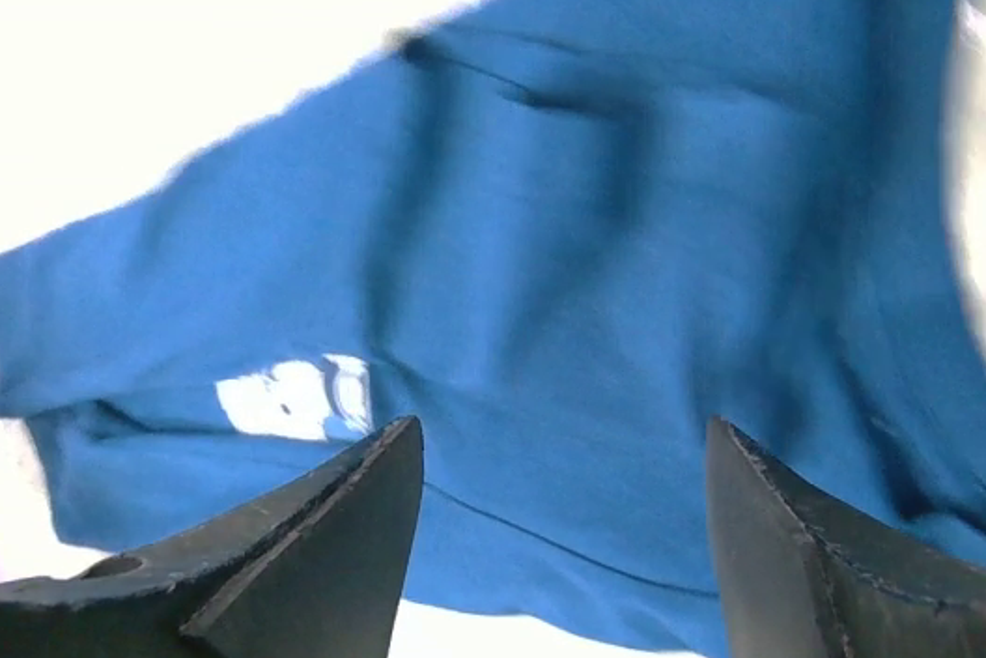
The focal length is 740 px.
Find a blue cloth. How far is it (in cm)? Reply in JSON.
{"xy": [628, 208], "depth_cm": 22.1}
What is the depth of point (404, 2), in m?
0.249
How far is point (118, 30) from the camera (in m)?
0.343
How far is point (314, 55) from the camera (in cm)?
27.8
